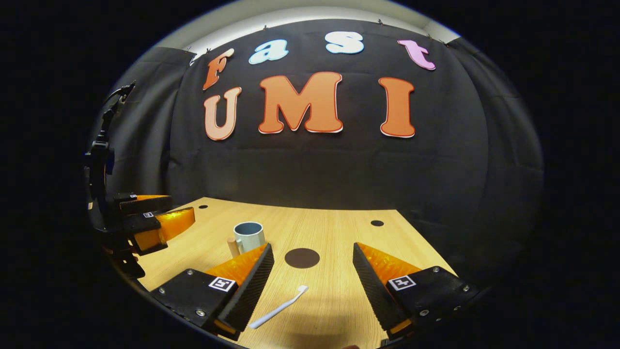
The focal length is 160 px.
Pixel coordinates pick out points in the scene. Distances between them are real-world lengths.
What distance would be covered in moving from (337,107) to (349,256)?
0.566m

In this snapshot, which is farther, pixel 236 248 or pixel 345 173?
pixel 345 173

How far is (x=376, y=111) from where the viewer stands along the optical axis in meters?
0.507

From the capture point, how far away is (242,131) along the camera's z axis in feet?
2.151

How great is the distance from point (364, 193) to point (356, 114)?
36.9 cm

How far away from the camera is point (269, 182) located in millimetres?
708

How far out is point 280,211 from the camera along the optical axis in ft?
2.166

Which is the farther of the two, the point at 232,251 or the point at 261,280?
the point at 232,251

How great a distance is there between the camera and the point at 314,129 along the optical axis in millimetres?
583

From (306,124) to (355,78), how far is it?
0.303m

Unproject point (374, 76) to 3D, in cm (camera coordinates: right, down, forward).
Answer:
(24.7, -46.3, 45.6)

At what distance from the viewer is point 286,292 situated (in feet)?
0.707

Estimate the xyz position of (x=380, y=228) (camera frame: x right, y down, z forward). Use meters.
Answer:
(0.240, 0.198, 0.481)

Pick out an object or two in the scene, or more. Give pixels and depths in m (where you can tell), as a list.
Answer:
- dark round coaster [301, 257]: 0.338 m
- white toothbrush [281, 308]

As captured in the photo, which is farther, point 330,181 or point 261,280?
point 330,181

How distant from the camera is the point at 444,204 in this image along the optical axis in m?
0.549

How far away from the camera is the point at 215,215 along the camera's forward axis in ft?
1.807

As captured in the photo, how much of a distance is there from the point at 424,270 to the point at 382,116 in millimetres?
593
